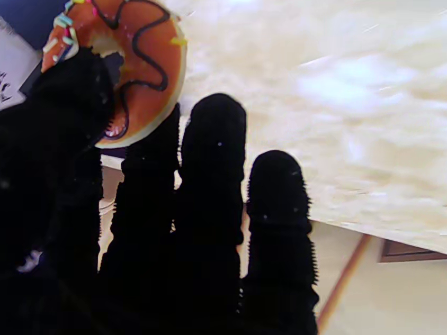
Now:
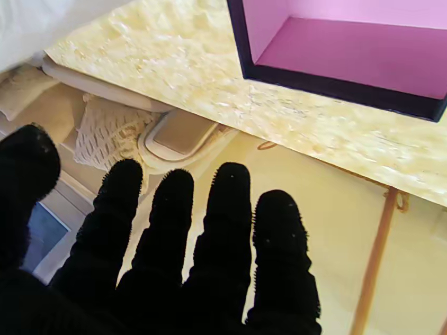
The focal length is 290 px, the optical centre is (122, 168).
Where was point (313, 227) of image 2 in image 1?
hidden
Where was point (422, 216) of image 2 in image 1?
hidden
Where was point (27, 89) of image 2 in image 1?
out of view
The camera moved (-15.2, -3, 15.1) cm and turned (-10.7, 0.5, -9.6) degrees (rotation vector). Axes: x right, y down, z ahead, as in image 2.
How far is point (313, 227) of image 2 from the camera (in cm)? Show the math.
Same point in image 1: hidden, so can't triangulate
Depth ≈ 40.5 cm
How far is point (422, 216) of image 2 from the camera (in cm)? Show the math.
Same point in image 1: hidden, so can't triangulate
Depth ≈ 36.3 cm
